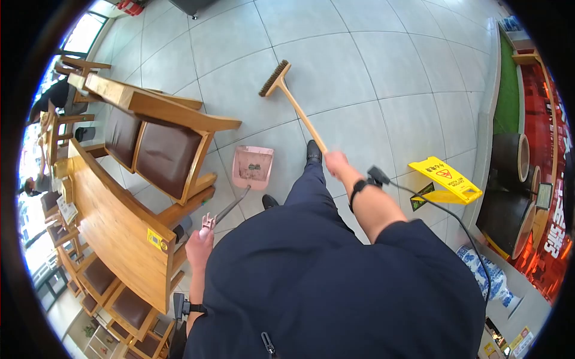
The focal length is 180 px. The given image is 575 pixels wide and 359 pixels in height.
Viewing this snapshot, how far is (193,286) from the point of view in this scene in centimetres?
35.6

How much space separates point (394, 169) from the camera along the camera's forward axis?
4.208 feet

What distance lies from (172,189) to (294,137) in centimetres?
83.6

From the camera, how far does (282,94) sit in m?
1.119

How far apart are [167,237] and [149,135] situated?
517 mm

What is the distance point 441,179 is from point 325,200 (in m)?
0.983

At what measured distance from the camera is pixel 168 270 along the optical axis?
2.066 ft

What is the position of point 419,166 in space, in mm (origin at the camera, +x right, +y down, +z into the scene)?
(931, -208, 1176)

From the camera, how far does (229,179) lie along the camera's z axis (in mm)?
1234

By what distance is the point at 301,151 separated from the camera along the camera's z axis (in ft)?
4.019

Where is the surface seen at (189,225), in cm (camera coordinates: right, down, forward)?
(-82.3, 24.5, 120.1)

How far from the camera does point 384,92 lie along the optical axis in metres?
1.110

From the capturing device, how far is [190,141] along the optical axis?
0.738 metres

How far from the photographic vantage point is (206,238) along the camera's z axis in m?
0.449

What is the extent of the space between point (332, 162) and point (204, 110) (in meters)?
1.128

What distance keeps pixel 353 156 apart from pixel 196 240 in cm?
112.9

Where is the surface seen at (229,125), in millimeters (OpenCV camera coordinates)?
(-410, -406, 1003)

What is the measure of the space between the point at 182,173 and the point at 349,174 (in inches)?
30.99
